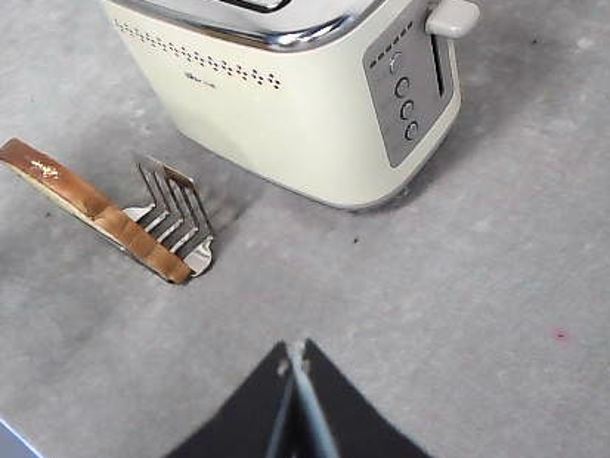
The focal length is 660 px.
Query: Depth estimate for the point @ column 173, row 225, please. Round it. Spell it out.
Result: Fifty-six centimetres.
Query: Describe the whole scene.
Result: A cream-colored toaster with a silver top rim and a control panel of round buttons sits on a mottled gray surface. To its left lies a utensil with a brown handle and several metal prongs. The dark tips of a gripper reach in from the bottom edge, and there is a small pinkish-red spot on the surface at the right.
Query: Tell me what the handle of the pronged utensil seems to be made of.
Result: Wood, by the look of it
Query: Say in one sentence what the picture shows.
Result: The picture shows a cream toaster and a brown-handled metal utensil on a gray surface, seen from above a gripper.
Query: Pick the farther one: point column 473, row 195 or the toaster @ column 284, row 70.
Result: Point column 473, row 195.
